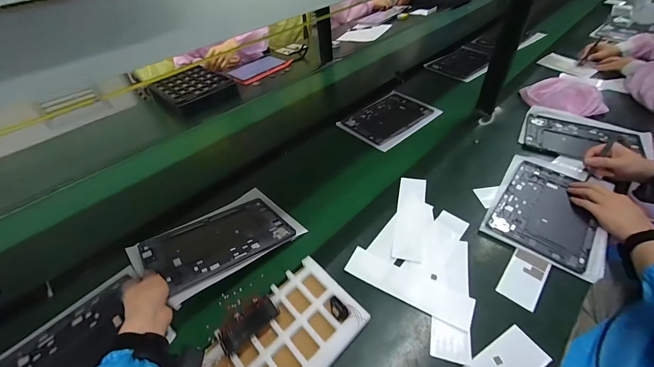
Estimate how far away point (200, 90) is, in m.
1.052
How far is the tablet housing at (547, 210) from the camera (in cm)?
59.8
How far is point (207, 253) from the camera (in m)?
0.548
